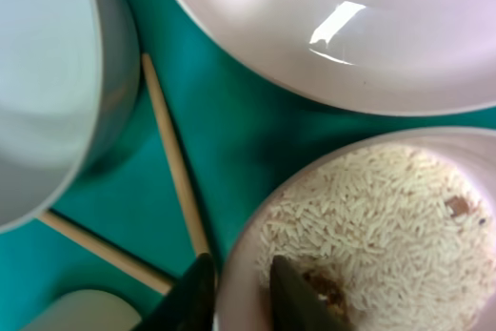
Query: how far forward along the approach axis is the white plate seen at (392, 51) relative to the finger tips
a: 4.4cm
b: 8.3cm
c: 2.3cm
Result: a
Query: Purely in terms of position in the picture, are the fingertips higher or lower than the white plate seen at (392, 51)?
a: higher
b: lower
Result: b
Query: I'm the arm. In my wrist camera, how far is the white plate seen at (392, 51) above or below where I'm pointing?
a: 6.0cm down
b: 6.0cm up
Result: b
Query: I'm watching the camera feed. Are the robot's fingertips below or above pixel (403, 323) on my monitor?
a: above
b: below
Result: a
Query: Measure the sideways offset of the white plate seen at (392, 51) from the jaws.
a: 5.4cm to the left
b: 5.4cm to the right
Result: b
